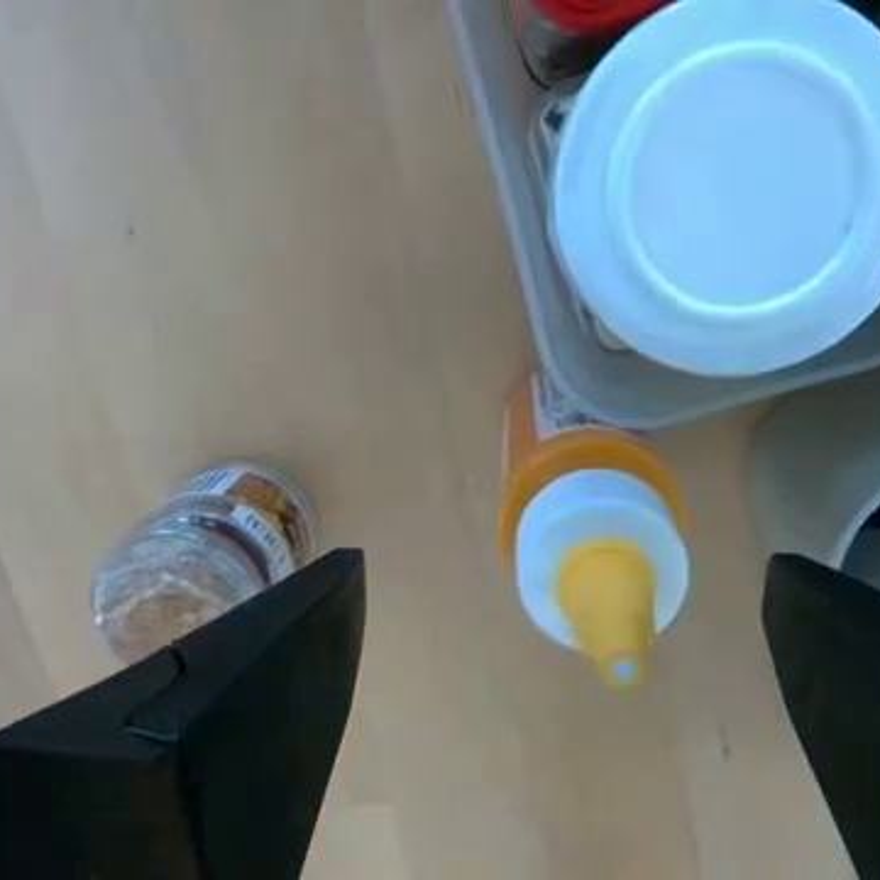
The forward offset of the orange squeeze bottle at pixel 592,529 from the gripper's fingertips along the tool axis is 0.5 inches.
